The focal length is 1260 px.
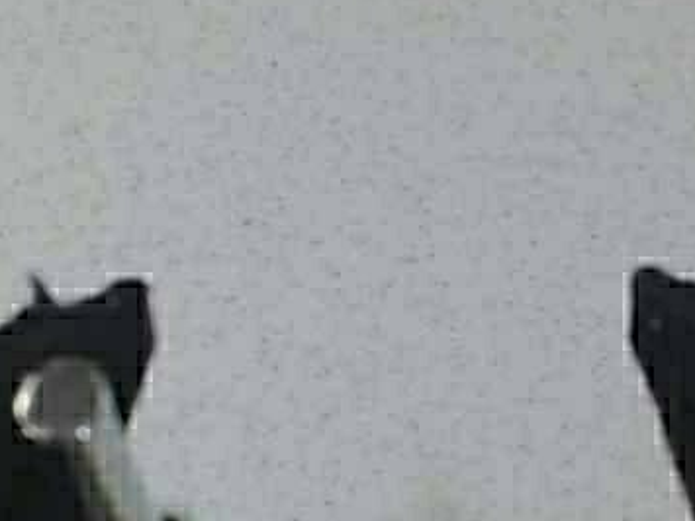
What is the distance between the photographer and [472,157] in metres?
0.436

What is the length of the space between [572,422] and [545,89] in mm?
126

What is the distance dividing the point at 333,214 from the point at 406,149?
0.117 feet

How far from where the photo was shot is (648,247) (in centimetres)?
41.9

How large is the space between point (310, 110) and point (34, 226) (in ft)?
0.332

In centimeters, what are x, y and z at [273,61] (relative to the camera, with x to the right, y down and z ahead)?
(-2.7, -7.2, 45.5)

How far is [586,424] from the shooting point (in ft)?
1.281

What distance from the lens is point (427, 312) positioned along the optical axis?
0.409 m

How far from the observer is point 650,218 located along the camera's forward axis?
0.424 meters

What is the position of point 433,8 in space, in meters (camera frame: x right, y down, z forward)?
(0.032, -0.094, 0.466)

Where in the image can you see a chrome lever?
[104,490]

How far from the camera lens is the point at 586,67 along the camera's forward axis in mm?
454

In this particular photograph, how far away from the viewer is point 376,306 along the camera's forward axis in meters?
0.410

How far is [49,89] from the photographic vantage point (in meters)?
0.448

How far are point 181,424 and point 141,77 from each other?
5.16 inches
